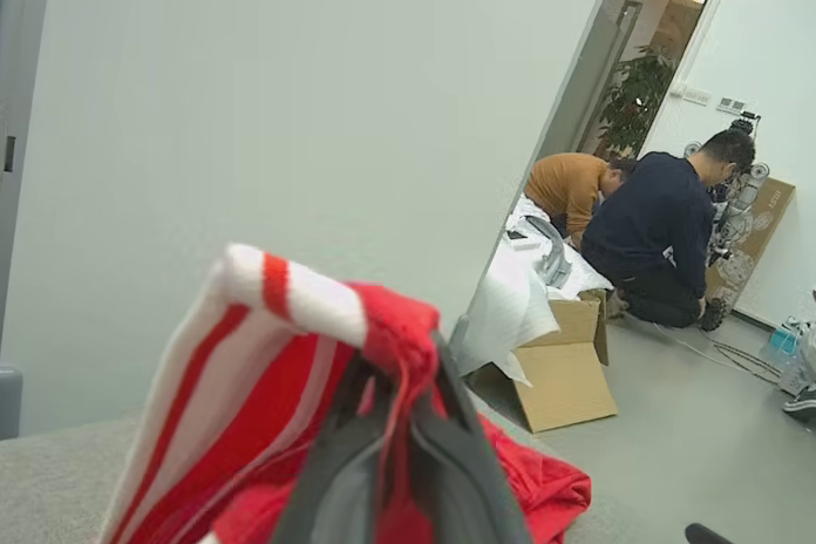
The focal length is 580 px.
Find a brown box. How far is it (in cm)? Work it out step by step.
Location: (750, 229)
Edge pixels: (713, 298), (776, 180)
Apparent size = sqrt((776 - 713)^2 + (298 - 180)^2) = 134 px
Actual size ≈ 70.7 cm
Distance = focal length * actual size / apparent size = 580 * 70.7 / 134 = 306.0 cm
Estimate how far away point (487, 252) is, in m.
1.180
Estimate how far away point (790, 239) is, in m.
2.978
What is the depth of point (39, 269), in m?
0.604
